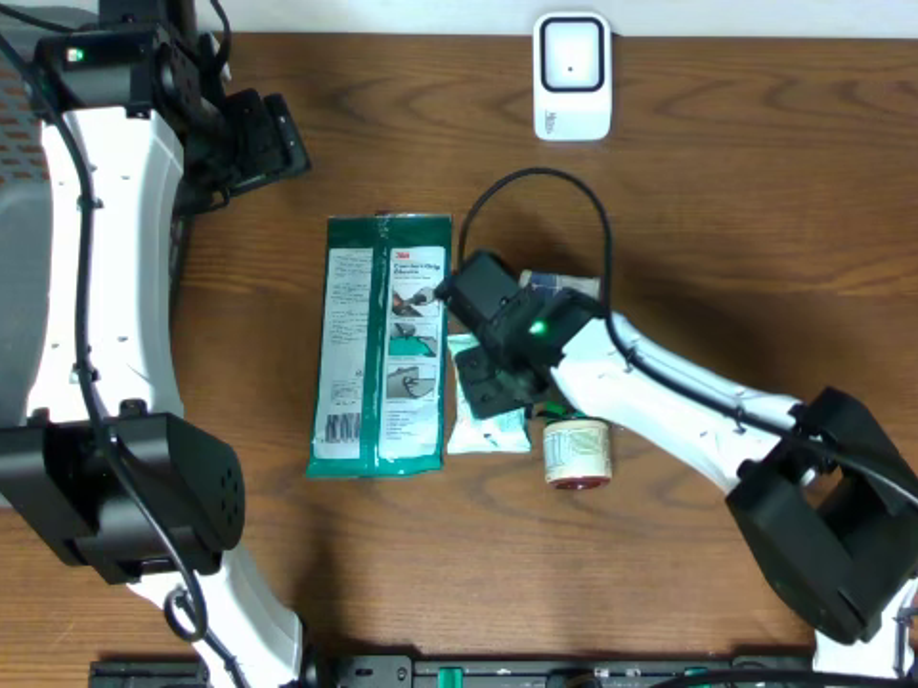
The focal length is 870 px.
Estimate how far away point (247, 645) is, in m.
0.606
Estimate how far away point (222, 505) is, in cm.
50.2
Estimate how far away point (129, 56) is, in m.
0.499
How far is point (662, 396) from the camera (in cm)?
54.7
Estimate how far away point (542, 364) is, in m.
0.610
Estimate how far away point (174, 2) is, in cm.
58.5
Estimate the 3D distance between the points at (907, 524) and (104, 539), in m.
0.450
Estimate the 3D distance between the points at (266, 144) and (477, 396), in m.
0.281
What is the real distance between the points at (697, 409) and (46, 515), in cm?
36.3
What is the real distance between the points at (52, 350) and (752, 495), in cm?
37.4
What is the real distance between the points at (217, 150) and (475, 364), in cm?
29.1
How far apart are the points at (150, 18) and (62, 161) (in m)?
0.135
